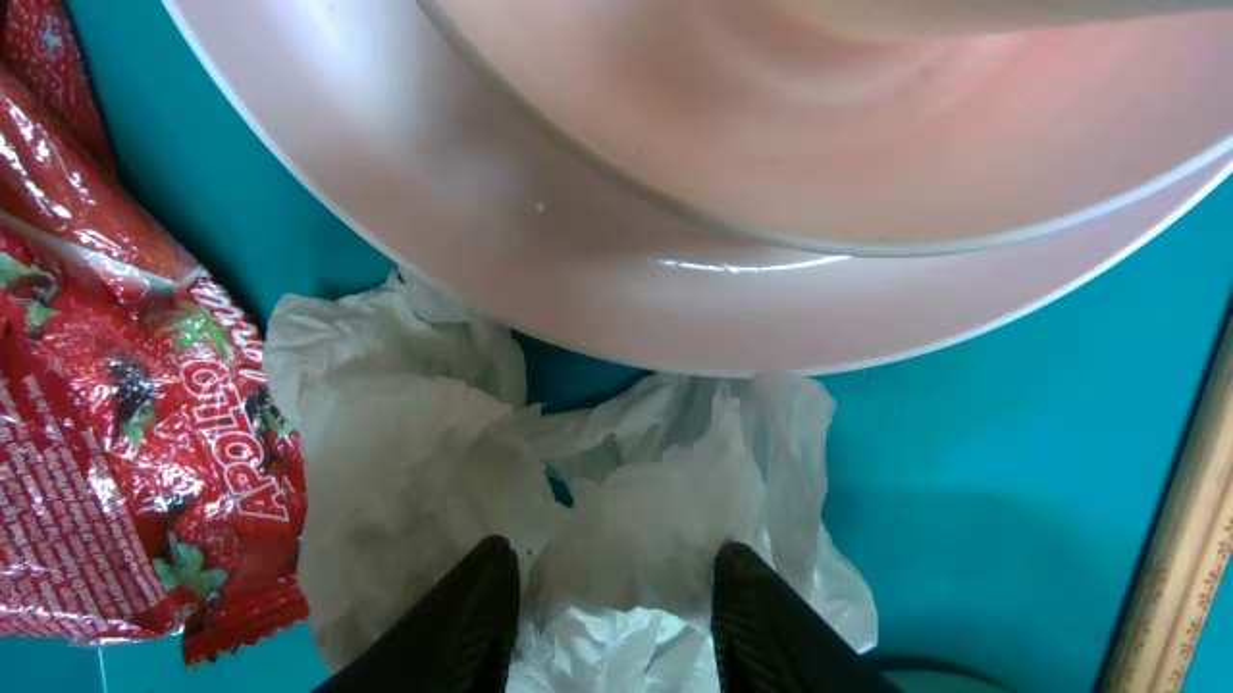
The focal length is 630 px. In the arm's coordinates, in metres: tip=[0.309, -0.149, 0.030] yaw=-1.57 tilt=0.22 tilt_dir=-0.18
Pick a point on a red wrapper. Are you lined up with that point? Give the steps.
Red wrapper: pixel (151, 455)
Going straight down, the gripper lands at: (612, 569)
Offset right in the image ≈ -0.082 m
Offset up in the image ≈ 0.009 m
Image right, in the arm's axes = (cos(yaw), sin(yaw)) = (cos(-1.57), sin(-1.57)) = (0.001, -1.000)
Image up, in the arm's axes = (-sin(yaw), cos(yaw)) = (1.000, 0.001)
Move = offset right × image right + offset up × image up = -0.082 × (0.001, -1.000) + 0.009 × (1.000, 0.001) = (0.009, 0.082) m
Target = tip + move = (0.309, -0.149) + (0.009, 0.082) = (0.318, -0.067) m
Length of the move = √(0.009² + 0.082²) = 0.082 m
Lined up (within 0.02 m)? 0.082 ≥ 0.02, so no
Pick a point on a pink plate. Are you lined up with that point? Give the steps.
Pink plate: pixel (588, 268)
Going straight down, the gripper lands at: (612, 569)
Offset right in the image ≈ -0.004 m
Offset up in the image ≈ 0.044 m
Image right, in the arm's axes = (cos(yaw), sin(yaw)) = (cos(-1.57), sin(-1.57)) = (0.001, -1.000)
Image up, in the arm's axes = (-sin(yaw), cos(yaw)) = (1.000, 0.001)
Move = offset right × image right + offset up × image up = -0.004 × (0.001, -1.000) + 0.044 × (1.000, 0.001) = (0.044, 0.004) m
Target = tip + move = (0.309, -0.149) + (0.044, 0.004) = (0.353, -0.145) m
Length of the move = √(0.044² + 0.004²) = 0.044 m
Lined up (within 0.02 m)? 0.044 ≥ 0.02, so no
